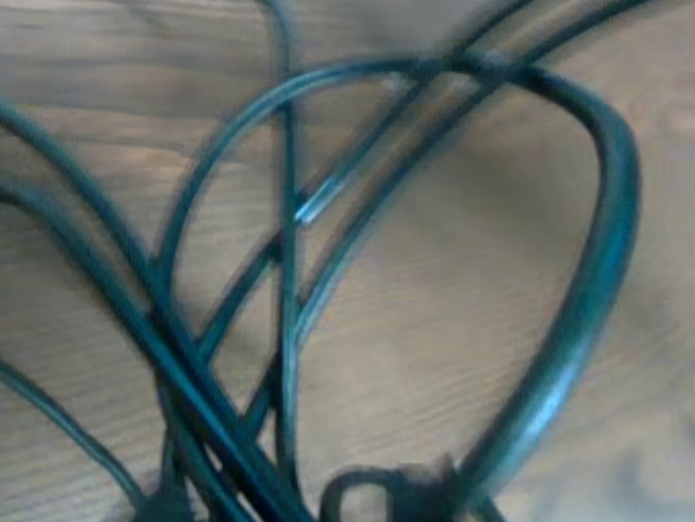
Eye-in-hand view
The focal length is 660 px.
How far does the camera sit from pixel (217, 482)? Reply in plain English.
Roughly 95 millimeters from the viewpoint.
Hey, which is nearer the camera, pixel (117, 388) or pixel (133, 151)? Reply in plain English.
Pixel (117, 388) is closer.
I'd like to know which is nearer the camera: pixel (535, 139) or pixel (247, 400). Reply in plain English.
Pixel (247, 400) is nearer.
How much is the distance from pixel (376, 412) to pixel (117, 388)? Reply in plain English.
113 millimeters
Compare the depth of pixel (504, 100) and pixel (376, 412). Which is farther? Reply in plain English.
Pixel (504, 100).
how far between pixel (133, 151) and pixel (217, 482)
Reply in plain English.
My estimate is 196 millimeters.
